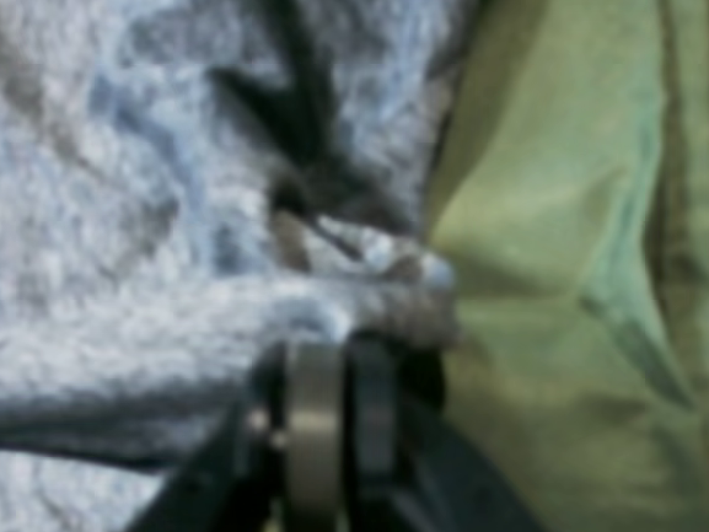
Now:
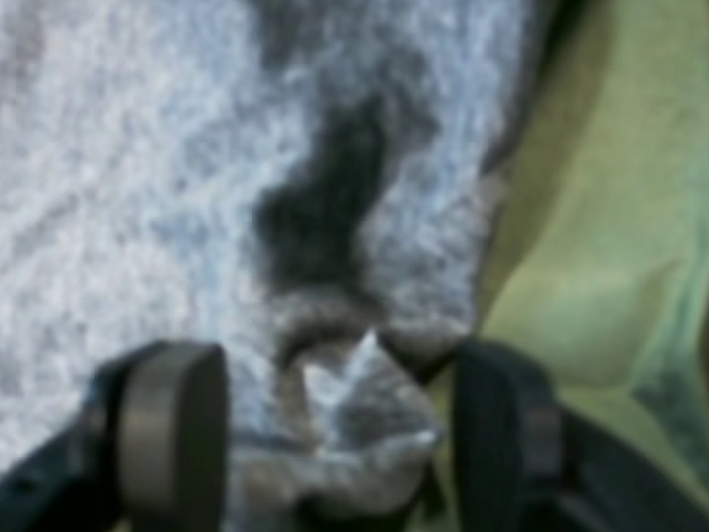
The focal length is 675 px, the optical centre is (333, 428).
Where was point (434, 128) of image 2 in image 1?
[385, 46]
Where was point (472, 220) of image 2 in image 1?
[417, 126]
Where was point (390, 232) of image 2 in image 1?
[340, 144]
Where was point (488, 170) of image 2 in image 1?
[433, 75]
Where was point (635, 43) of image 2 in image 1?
out of view
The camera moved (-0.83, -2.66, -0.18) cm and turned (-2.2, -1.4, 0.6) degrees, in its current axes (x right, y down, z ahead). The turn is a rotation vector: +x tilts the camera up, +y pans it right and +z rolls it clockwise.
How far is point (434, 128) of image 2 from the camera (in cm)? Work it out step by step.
In image 1: (385, 46)
Lens distortion: small
With the camera's turn undone = (385, 46) rotated by (2.2, 1.4, -0.6) degrees = (399, 9)
Parallax in y = 9 − 128 = -119 px
Pixels from centre = 9 − 428 = -419 px
Depth = (focal length × move down − pixels from centre × move ahead) / parallax = (675 × (-2.66) − (-419) × (-0.18)) / (-119) = (-1795.5 − 75.42) / (-119) = -1870.92 / (-119) = 15.7 cm
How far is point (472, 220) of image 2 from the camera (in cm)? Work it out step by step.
In image 1: (417, 126)
Lens distortion: small
With the camera's turn undone = (417, 126) rotated by (2.2, 1.4, -0.6) degrees = (432, 92)
Parallax in y = 92 − 220 = -128 px
Pixels from centre = 92 − 428 = -336 px
Depth = (focal length × move down − pixels from centre × move ahead) / parallax = (675 × (-2.66) − (-336) × (-0.18)) / (-128) = (-1795.5 − 60.48) / (-128) = -1855.98 / (-128) = 14.5 cm
